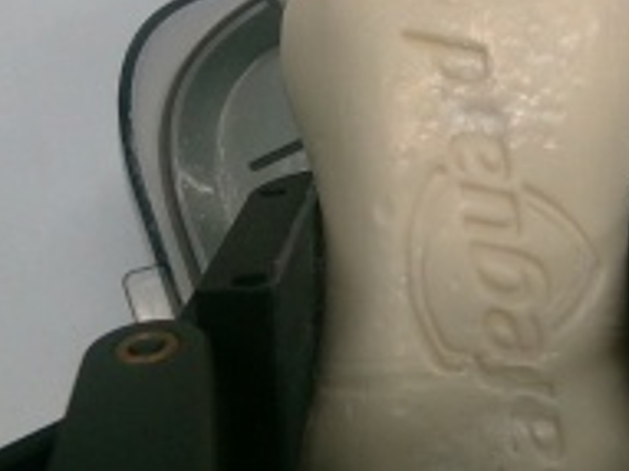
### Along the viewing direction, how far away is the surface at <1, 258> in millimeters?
203

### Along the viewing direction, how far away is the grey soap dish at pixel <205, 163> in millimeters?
161

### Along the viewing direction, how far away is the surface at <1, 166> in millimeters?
206

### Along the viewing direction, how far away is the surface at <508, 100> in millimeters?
74

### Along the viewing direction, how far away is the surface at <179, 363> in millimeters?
70

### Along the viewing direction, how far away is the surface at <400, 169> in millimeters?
76

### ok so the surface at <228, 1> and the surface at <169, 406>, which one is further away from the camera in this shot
surface at <228, 1>

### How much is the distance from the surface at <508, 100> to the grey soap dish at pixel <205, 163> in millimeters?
97

